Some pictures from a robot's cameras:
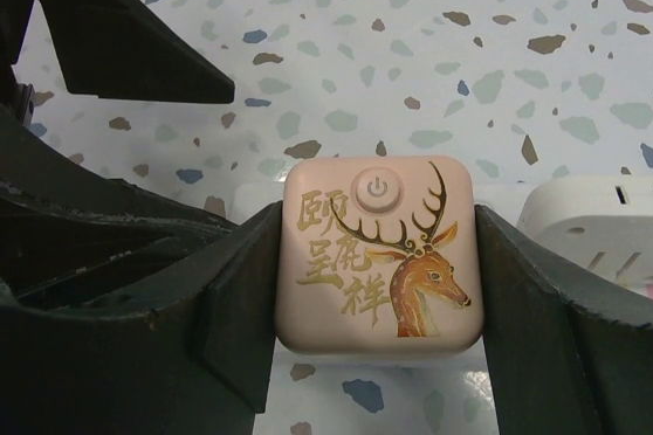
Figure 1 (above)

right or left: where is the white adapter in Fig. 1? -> Right
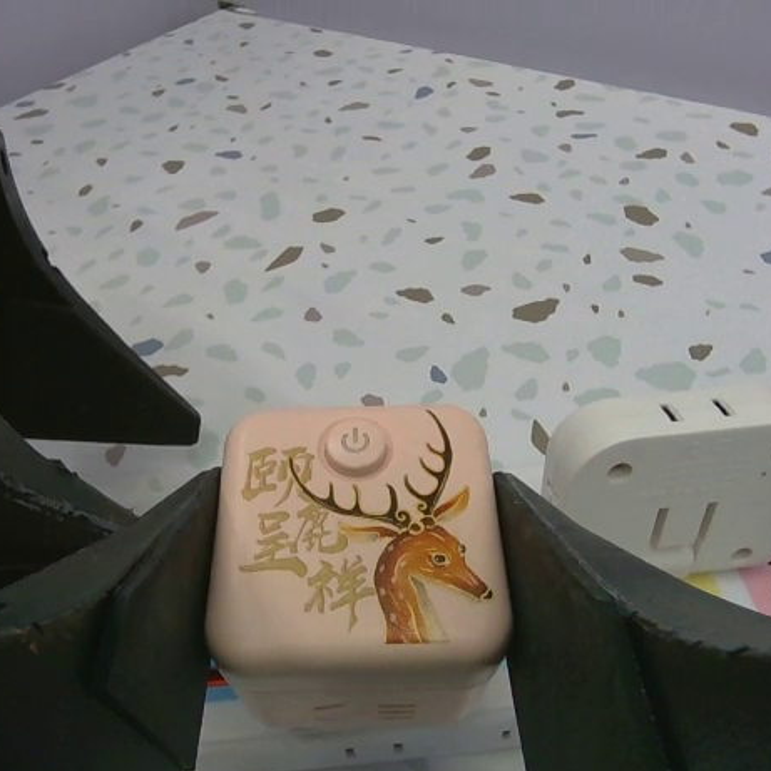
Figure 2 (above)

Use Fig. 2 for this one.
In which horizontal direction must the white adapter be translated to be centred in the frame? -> Left
